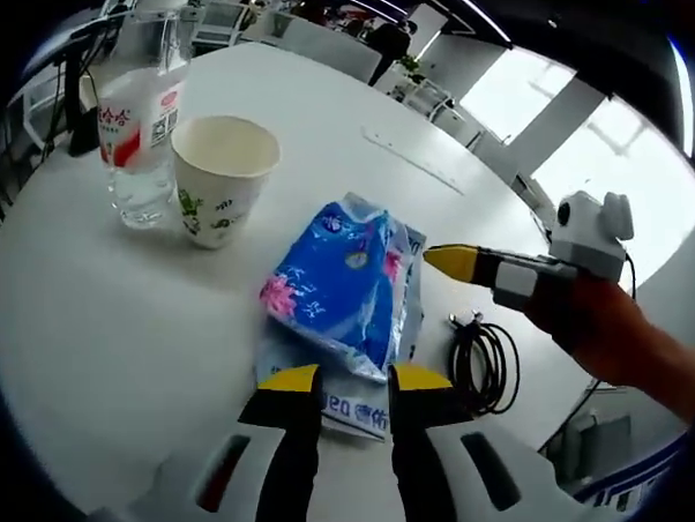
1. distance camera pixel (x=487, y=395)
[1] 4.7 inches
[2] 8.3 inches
2
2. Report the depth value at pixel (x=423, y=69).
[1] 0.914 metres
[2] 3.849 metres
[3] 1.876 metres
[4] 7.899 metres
2
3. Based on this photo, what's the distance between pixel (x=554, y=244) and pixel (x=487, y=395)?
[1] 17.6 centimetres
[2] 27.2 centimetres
1
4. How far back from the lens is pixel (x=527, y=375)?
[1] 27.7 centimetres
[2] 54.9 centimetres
1
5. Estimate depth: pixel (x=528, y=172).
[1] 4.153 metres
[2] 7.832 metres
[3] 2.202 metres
3
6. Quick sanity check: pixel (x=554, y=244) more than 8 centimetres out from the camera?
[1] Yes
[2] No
1
